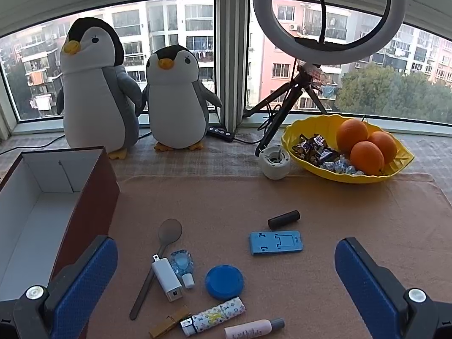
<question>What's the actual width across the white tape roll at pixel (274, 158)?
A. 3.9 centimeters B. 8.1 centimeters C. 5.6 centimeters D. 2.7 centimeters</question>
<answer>C</answer>
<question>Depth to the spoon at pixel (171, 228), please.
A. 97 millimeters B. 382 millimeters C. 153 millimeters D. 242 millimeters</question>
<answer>B</answer>
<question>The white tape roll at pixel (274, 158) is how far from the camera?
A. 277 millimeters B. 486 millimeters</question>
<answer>B</answer>
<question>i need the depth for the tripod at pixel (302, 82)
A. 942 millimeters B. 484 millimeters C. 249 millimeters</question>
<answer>B</answer>
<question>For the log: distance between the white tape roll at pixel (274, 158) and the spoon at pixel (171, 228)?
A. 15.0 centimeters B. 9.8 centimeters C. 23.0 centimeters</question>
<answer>C</answer>
